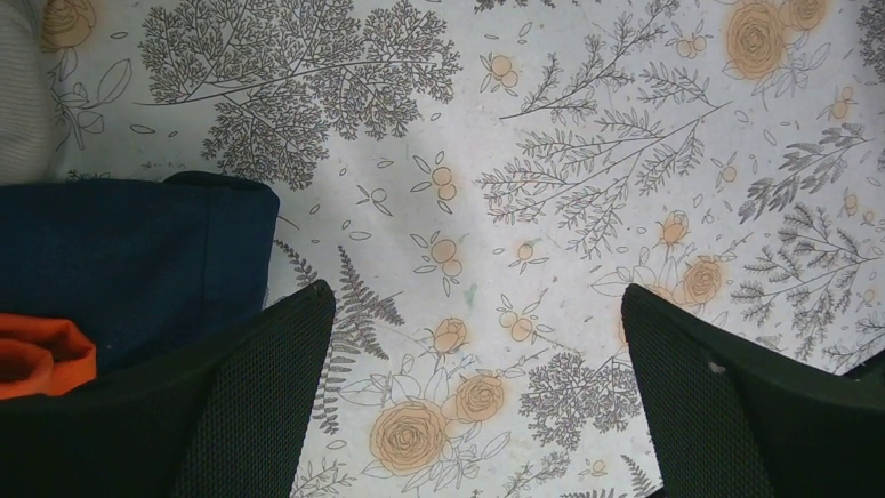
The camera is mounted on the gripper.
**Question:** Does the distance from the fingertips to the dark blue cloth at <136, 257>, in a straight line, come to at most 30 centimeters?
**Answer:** Yes.

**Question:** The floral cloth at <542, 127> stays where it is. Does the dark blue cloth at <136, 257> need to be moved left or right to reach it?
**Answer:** right

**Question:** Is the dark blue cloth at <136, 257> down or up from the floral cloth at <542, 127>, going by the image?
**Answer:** down

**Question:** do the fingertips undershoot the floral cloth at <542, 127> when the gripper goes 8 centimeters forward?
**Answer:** Yes.

